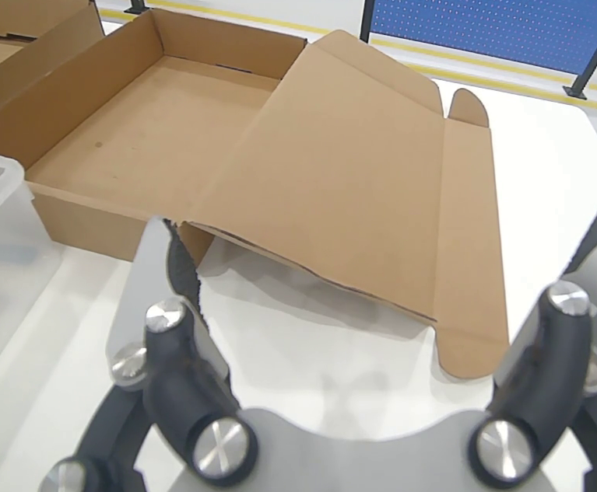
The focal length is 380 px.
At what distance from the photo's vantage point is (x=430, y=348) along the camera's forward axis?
289mm

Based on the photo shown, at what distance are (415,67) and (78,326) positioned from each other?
2310mm

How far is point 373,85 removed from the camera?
443mm

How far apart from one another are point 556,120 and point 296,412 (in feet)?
1.735

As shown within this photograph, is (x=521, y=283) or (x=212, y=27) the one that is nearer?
(x=521, y=283)

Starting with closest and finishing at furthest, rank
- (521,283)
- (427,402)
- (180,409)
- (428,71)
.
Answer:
(180,409), (427,402), (521,283), (428,71)

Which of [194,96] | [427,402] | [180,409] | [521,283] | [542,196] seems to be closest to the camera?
[180,409]

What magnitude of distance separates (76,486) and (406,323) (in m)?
0.259

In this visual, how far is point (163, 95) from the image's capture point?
0.473 m

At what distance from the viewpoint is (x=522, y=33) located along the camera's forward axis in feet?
6.371

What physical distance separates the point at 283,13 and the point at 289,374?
255.5 centimetres

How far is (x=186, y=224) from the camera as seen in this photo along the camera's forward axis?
287 millimetres

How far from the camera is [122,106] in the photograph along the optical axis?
0.459 m

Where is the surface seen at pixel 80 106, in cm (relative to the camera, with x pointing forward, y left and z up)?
(43.0, 23.6, 15.2)

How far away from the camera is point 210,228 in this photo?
0.905 feet

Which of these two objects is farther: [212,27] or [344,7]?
[344,7]

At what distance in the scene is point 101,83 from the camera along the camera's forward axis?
0.445m

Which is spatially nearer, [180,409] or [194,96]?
[180,409]

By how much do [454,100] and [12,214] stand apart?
1.544 ft

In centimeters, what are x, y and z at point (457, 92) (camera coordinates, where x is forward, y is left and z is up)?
(45.7, -21.3, 20.6)

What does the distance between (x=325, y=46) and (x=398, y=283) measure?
323 mm

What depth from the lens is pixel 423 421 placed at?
10.22 inches

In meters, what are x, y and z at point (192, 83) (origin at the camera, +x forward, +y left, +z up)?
(0.490, 0.137, 0.210)
